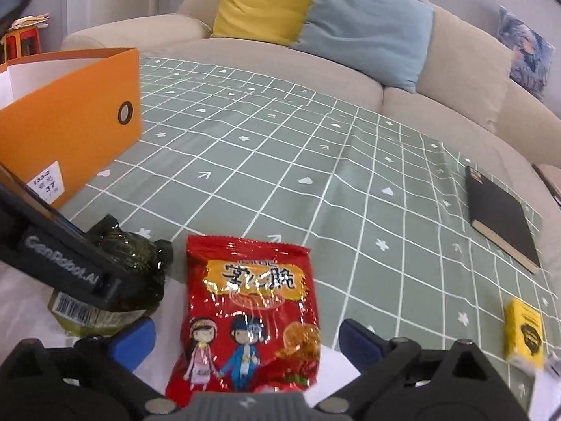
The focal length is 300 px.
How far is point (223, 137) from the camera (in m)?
0.352
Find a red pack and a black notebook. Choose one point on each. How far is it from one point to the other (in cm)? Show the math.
Red pack: pixel (251, 334), depth ≈ 14.9 cm
Black notebook: pixel (496, 214), depth ≈ 32.8 cm
Gap across the image ≈ 38.8 cm
Depth gap = 32.8 - 14.9 = 17.9 cm
Total distance = √(gap across the image² + depth gap²) = √(38.8² + 17.9²) = 42.7 cm
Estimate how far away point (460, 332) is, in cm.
20.2
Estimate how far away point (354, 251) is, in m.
0.248
